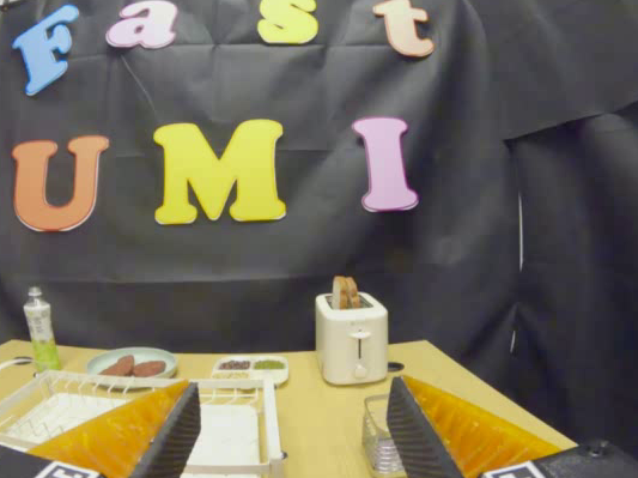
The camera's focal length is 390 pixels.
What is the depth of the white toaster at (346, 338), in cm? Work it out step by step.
Actual span ≈ 12.7 cm
Opposite edges: (316, 339), (386, 337)
Span in the image = √((386 − 316)² + (339 − 337)²) = 70 px
Distance = focal length × actual span / span in the image = 390 × 12.7 / 70 = 70.8 cm
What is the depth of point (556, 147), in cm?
81.0
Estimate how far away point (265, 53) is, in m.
0.969
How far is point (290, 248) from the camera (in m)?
0.968
